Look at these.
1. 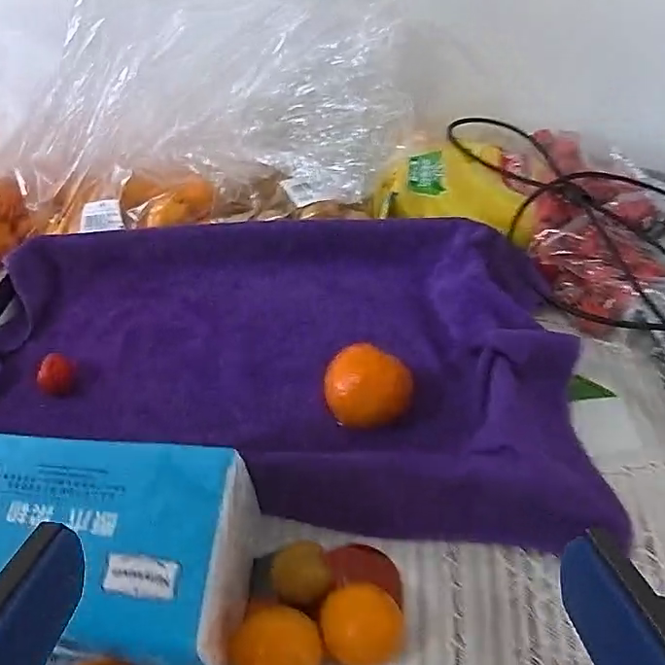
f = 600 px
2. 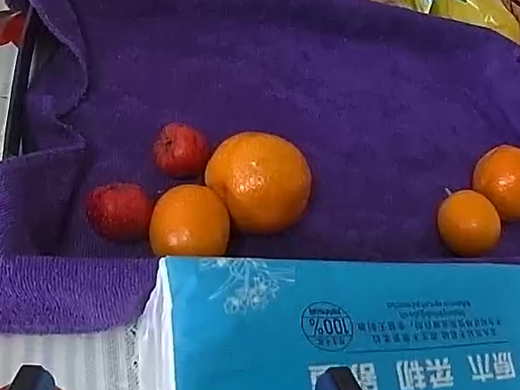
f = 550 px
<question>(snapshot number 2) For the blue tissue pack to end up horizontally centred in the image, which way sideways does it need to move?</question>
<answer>left</answer>
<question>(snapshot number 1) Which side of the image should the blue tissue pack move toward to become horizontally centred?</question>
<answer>right</answer>
